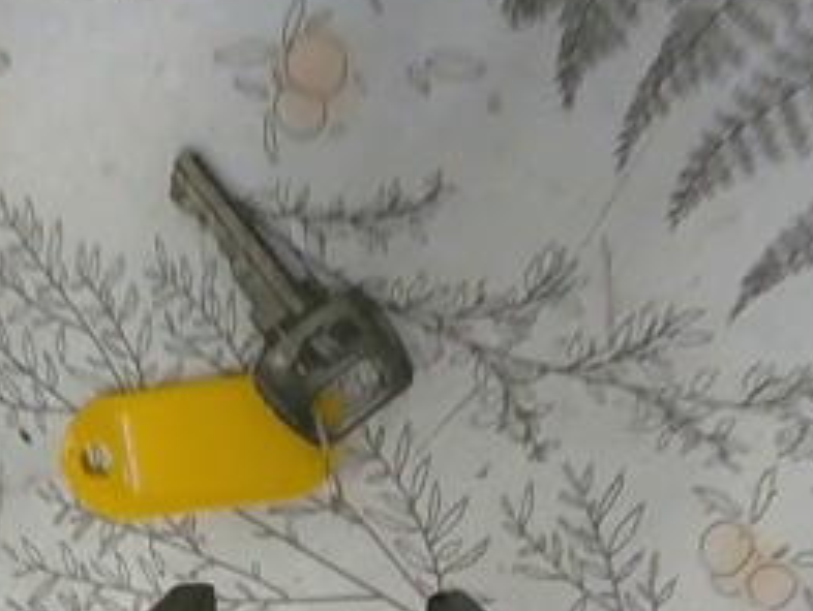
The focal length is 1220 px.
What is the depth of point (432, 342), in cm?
20.1
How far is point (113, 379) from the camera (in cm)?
20.8
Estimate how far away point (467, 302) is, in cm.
19.9
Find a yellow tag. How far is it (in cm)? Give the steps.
Position in the image: (178, 448)
Endpoints: (63, 464), (293, 433)
Size in pixels = √((293 − 63)² + (464 − 433)²) = 232 px
Physical size ≈ 4.1 cm
Distance = focal length × physical size ÷ size in pixels = 1220 × 4.1 ÷ 232 = 21.6 cm
